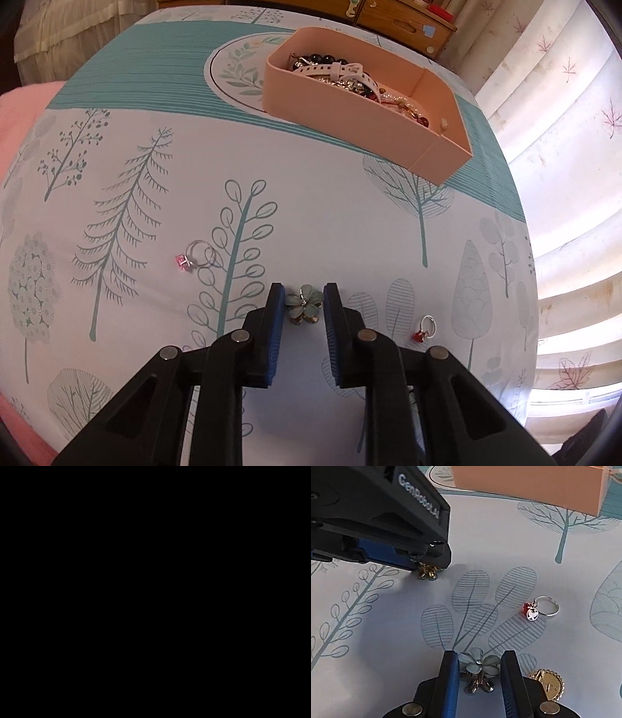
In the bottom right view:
- Compute the depth of pixel (337, 646) in camera coordinates.
[A] 15.6 cm [B] 8.0 cm
- A
- is the red charm at (528, 610) further away than 7 cm from cam
[A] Yes [B] No
- A
- At what distance from the camera does pixel (593, 489) appear?
[A] 19.5 cm [B] 92.4 cm [C] 42.4 cm [D] 8.9 cm
- A
